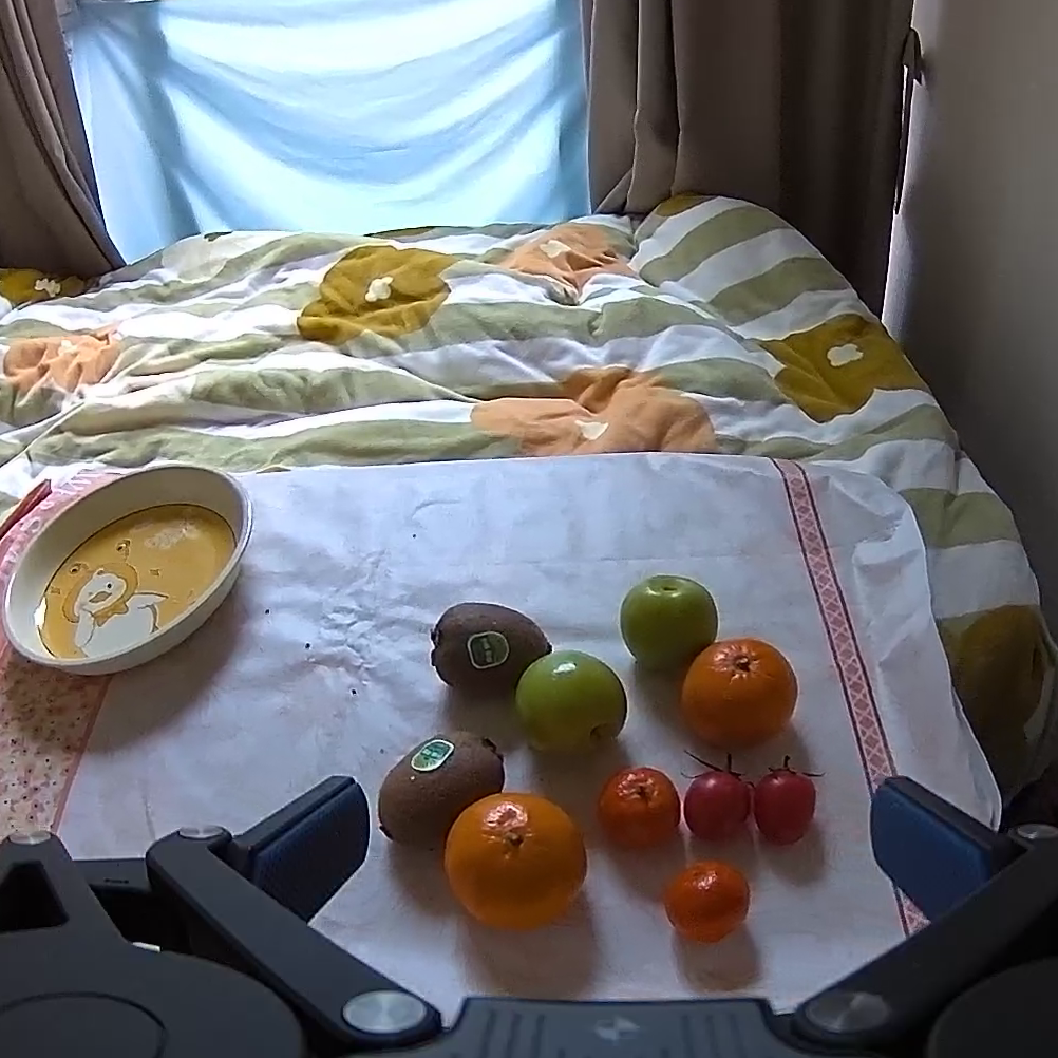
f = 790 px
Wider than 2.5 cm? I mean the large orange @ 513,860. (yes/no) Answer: Yes.
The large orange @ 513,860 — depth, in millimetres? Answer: The camera is separated from the large orange @ 513,860 by 313 mm.
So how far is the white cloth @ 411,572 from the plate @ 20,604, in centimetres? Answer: The vector from the white cloth @ 411,572 to the plate @ 20,604 has a length of 29.4 cm.
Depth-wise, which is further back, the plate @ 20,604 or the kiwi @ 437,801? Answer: Looking at the plate @ 20,604 and the kiwi @ 437,801, the one further back is the plate.
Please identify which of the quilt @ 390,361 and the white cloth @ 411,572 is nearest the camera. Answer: Between the quilt @ 390,361 and the white cloth @ 411,572, the one more in the foreground is the white cloth.
